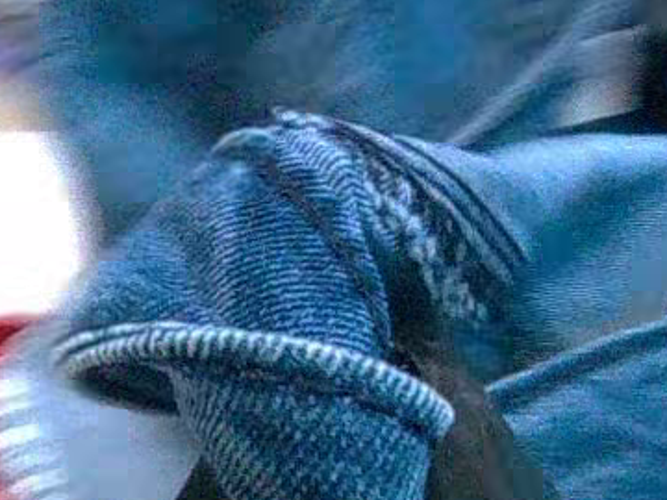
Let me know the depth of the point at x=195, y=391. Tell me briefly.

From the lens, the point at x=195, y=391 is about 5.9 cm away.

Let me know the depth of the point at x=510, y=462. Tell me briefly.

From the lens, the point at x=510, y=462 is about 6.8 cm away.

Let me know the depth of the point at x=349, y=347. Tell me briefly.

From the lens, the point at x=349, y=347 is about 6.6 cm away.

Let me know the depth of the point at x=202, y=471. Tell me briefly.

From the lens, the point at x=202, y=471 is about 6.3 cm away.

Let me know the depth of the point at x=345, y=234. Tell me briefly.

From the lens, the point at x=345, y=234 is about 7.1 cm away.

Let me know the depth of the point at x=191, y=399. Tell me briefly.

From the lens, the point at x=191, y=399 is about 6.0 cm away.

